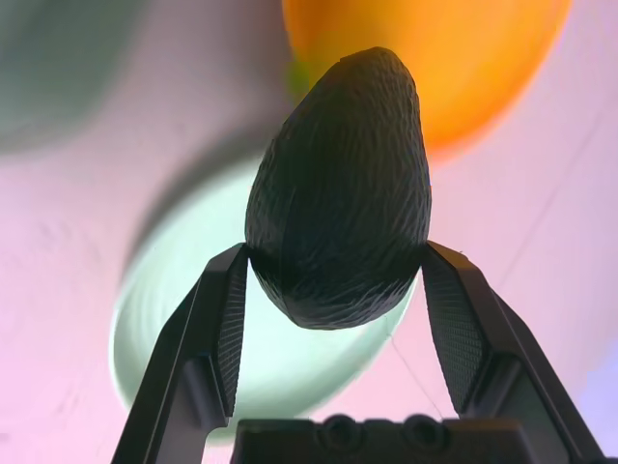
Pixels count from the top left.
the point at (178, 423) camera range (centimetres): 7
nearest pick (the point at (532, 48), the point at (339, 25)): point at (339, 25)
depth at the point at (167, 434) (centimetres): 7
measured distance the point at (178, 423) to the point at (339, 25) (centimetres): 16
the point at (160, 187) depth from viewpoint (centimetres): 17
